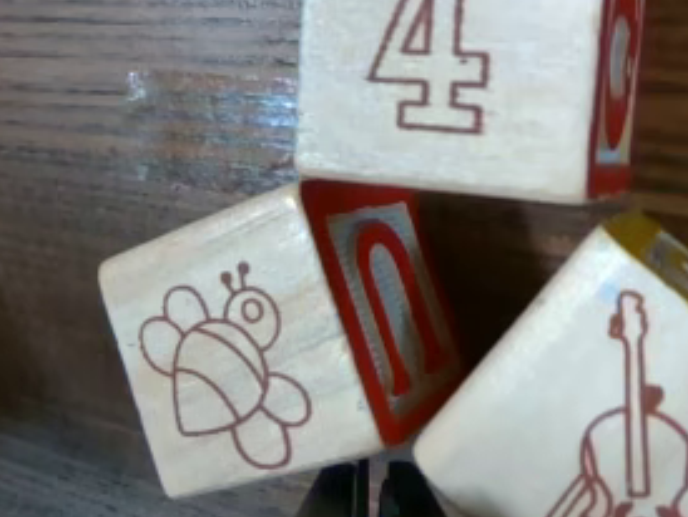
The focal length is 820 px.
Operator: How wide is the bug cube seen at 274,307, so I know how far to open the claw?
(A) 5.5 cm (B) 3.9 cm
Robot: (B) 3.9 cm
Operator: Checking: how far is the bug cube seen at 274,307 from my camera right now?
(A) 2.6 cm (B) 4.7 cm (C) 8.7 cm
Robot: (C) 8.7 cm
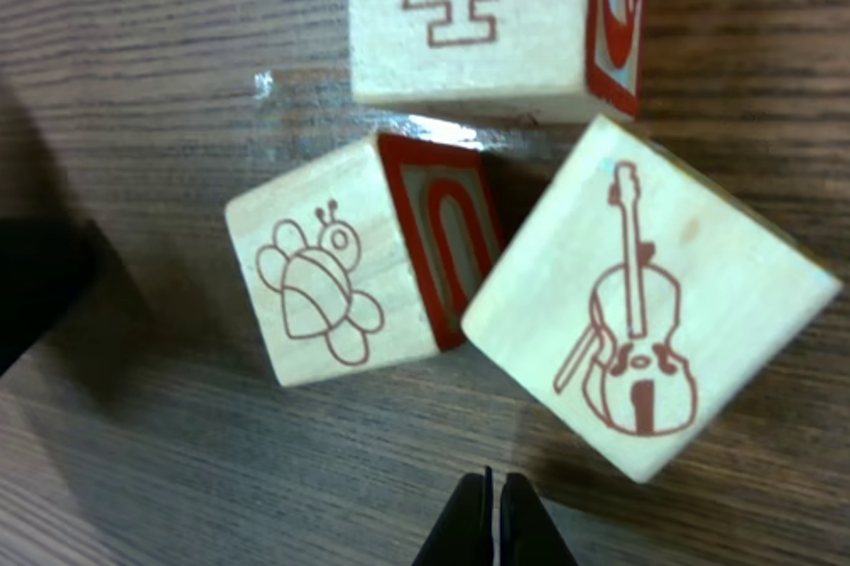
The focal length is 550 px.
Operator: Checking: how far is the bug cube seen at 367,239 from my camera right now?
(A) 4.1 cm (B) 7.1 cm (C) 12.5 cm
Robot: (B) 7.1 cm
